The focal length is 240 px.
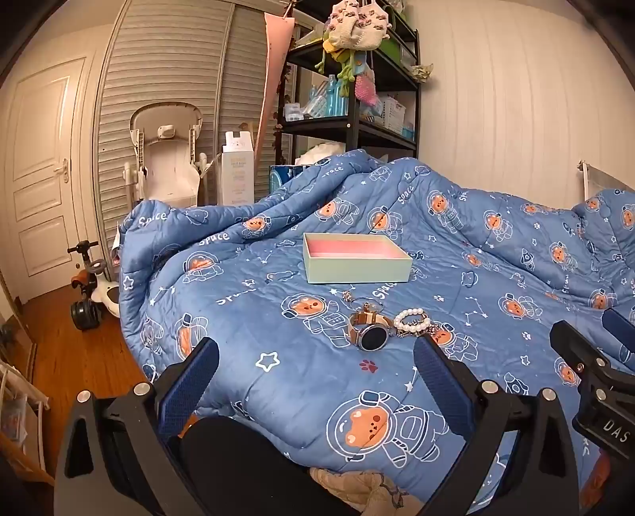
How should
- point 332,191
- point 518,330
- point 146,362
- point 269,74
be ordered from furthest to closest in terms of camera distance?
point 269,74 > point 332,191 > point 146,362 > point 518,330

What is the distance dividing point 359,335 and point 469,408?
0.745 feet

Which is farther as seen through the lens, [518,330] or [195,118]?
[195,118]

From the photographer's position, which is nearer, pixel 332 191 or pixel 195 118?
pixel 332 191

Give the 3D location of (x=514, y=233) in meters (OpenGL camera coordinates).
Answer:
(0.572, 0.098, -0.531)

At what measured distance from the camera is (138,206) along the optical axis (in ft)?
1.412

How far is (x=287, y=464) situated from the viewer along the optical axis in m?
0.179

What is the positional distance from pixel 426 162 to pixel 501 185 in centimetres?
52.9

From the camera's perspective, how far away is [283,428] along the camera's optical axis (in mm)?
194

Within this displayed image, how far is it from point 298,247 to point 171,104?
135.9 centimetres

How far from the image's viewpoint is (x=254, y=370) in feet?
0.787

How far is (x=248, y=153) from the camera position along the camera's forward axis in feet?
2.488

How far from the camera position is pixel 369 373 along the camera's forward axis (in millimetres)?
239

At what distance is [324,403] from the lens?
0.206 meters

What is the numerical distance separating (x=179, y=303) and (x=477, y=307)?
0.525 metres

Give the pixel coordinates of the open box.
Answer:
(357, 258)

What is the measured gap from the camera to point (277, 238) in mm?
633

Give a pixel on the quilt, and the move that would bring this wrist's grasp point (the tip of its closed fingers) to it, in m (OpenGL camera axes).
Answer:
(277, 381), offset (-0.040, -0.082, -0.099)

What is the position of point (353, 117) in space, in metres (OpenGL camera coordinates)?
(0.149, 0.609, -0.846)
